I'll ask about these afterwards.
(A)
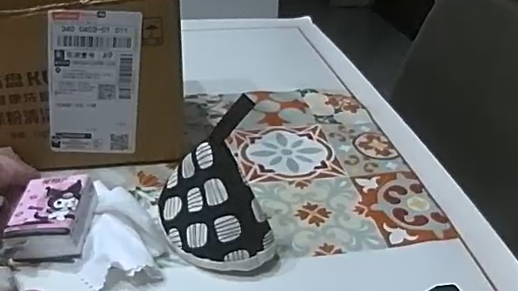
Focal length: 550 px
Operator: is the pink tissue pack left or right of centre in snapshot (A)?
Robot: left
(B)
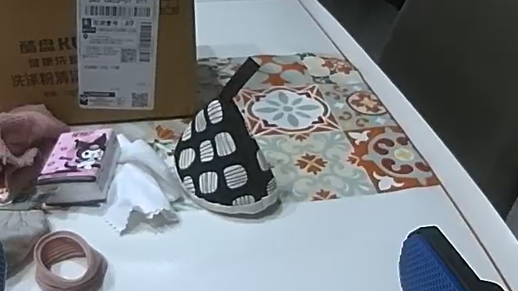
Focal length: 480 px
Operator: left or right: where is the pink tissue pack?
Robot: left
